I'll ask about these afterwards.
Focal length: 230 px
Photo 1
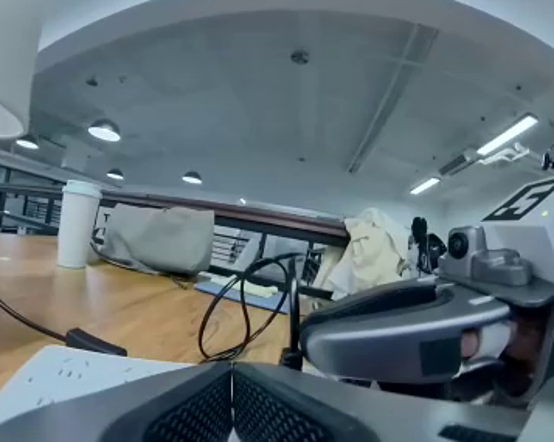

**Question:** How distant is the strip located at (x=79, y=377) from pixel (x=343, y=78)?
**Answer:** 362.1 cm

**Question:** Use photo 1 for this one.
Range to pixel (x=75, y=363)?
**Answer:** 9.8 cm

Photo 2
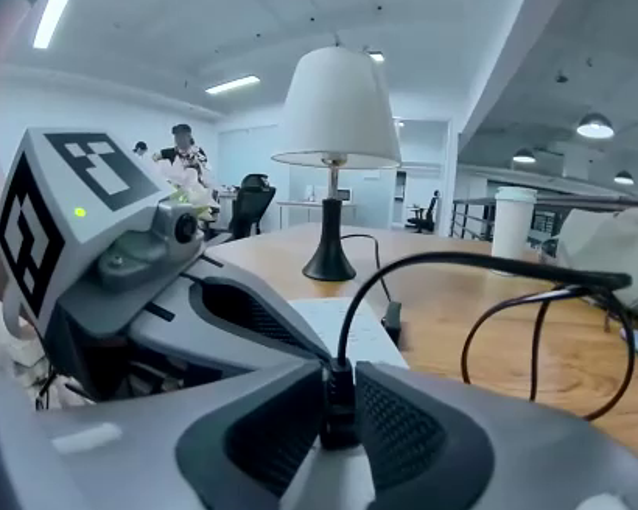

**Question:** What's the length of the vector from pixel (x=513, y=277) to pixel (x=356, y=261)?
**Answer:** 34.1 cm

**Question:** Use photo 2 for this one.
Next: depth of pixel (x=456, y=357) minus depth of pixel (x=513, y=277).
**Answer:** -21.1 cm

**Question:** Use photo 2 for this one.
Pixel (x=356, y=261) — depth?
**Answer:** 49.3 cm

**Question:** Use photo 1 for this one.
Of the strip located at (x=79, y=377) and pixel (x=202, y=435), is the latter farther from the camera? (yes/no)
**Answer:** No

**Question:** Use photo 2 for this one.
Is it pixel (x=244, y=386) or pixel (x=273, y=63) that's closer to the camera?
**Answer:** Pixel (x=244, y=386)

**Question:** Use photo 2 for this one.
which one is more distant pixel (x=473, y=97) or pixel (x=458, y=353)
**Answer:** Pixel (x=473, y=97)

